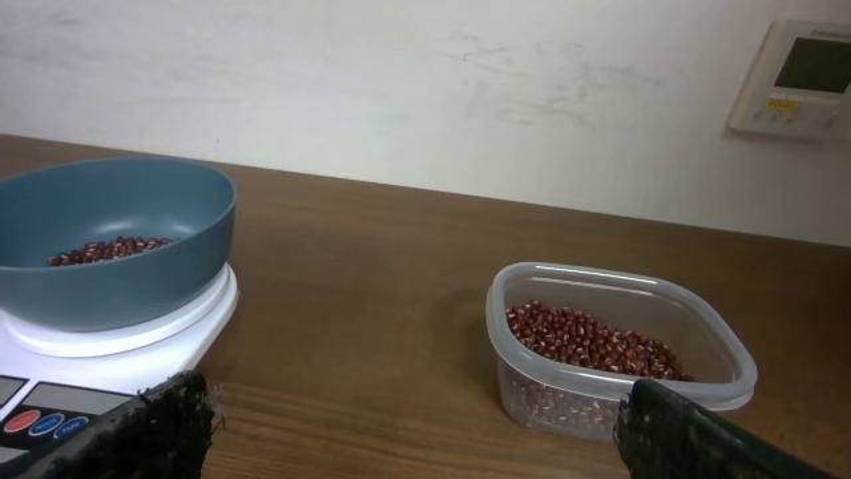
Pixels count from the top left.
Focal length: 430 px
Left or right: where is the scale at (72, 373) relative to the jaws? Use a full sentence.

To grasp the scale at (72, 373), the jaws have to slide left.

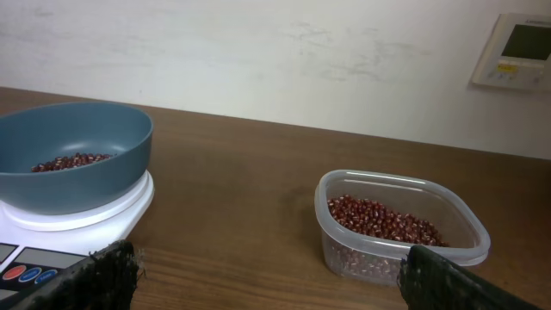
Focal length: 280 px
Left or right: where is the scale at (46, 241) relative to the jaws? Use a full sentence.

To grasp the scale at (46, 241), the jaws have to slide left.

